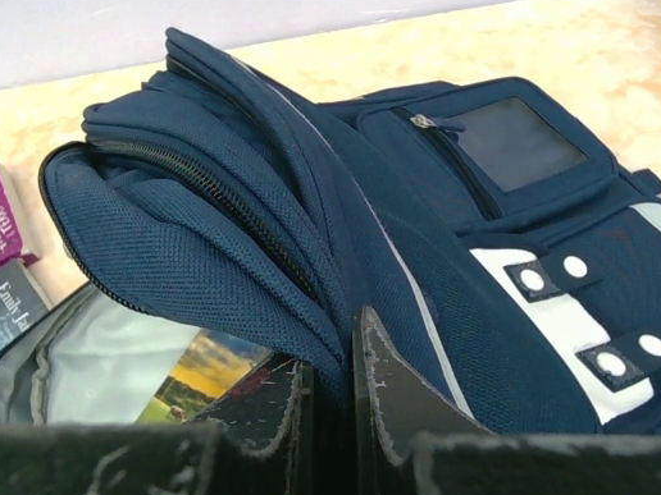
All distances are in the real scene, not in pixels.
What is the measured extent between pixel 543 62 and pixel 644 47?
0.314 ft

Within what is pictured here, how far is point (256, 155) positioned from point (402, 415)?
87 millimetres

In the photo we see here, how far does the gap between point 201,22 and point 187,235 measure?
0.535 meters

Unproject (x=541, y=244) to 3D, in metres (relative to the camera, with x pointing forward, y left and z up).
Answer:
(0.363, -0.141, 0.002)

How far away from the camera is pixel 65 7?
0.572m

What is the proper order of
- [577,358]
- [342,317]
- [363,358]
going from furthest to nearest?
[577,358] > [342,317] > [363,358]

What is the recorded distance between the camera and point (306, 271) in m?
0.127

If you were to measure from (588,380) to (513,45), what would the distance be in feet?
1.213

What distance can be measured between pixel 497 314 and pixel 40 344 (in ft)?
0.968

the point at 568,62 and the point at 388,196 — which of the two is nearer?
the point at 388,196

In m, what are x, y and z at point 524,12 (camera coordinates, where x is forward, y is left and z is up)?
(0.565, -0.203, 0.247)

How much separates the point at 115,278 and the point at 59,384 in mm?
294

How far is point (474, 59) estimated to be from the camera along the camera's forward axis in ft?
1.769

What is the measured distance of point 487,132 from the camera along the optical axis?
0.435 metres

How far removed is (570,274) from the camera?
0.345 metres

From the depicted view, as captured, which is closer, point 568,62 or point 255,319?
point 255,319

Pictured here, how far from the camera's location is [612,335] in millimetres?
321

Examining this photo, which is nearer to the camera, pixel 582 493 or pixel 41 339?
pixel 582 493

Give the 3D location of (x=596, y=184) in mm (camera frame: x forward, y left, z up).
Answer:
(384, -189, 45)

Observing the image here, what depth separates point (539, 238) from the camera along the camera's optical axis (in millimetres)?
369

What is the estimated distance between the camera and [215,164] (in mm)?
139

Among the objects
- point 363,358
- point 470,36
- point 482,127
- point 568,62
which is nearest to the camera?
point 363,358

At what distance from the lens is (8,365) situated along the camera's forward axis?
357 mm
